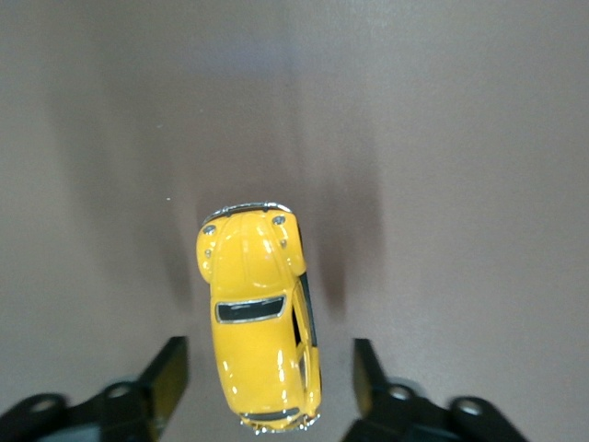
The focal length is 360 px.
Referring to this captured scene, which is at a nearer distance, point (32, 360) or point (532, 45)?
point (532, 45)

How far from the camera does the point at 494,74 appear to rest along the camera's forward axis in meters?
0.154

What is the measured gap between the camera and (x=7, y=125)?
16.6 centimetres

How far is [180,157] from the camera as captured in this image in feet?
0.543

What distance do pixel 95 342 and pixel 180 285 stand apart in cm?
5.6

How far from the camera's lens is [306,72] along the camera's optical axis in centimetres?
15.7

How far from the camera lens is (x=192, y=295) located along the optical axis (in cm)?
17.7

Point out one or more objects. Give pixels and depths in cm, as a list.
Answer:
- car (259, 318): 14.3 cm

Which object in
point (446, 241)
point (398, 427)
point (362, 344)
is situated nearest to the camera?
point (398, 427)

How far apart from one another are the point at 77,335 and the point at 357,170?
164 millimetres

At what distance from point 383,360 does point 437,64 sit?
14.1 cm

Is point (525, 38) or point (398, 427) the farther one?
point (525, 38)

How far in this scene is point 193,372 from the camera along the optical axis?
184 mm

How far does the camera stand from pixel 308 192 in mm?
166

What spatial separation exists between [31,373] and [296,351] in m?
0.148

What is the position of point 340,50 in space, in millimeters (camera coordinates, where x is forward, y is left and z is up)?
(155, -19, 75)

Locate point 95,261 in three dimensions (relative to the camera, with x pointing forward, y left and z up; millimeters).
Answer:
(175, 100, -19)

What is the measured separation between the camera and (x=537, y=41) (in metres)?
0.151
